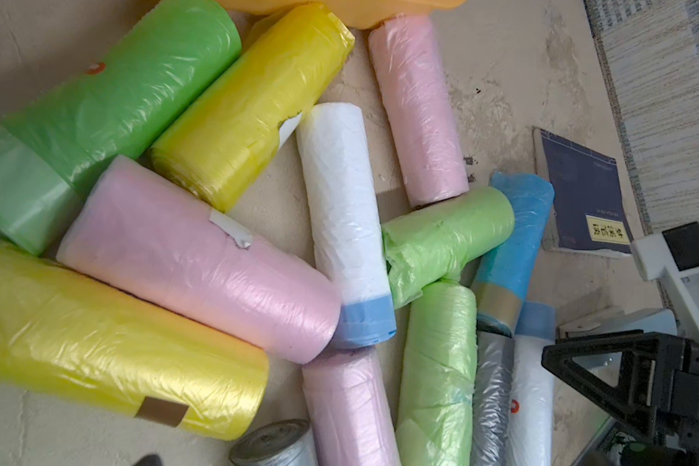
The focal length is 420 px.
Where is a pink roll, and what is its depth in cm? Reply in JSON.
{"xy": [148, 237], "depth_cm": 18.0}
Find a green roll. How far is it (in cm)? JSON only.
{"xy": [23, 173], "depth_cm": 16.5}
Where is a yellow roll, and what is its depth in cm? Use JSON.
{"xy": [28, 326], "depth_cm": 15.6}
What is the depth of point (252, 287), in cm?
20.3
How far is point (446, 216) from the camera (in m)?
0.30
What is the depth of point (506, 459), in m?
0.31
